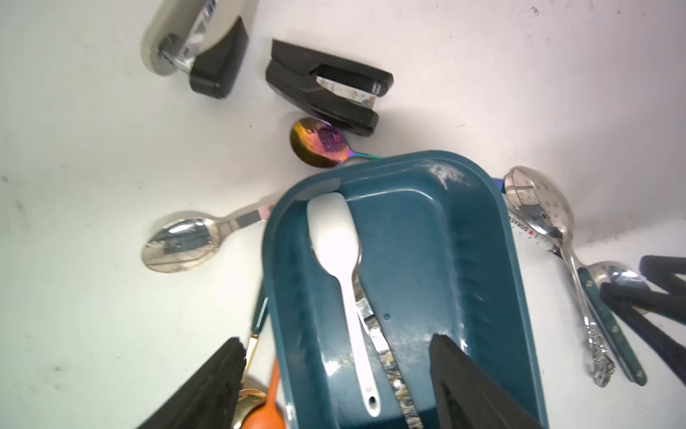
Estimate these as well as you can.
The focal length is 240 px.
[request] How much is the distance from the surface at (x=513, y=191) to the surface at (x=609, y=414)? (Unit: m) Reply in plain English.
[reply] Straight-line distance, the surface at (x=513, y=191) to the surface at (x=609, y=414): 0.212 m.
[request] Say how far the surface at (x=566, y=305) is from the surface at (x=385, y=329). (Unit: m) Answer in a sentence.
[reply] The distance separating the surface at (x=566, y=305) and the surface at (x=385, y=329) is roughly 0.168 m.
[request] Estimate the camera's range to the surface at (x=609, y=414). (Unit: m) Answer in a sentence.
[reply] The surface at (x=609, y=414) is at a depth of 0.221 m.
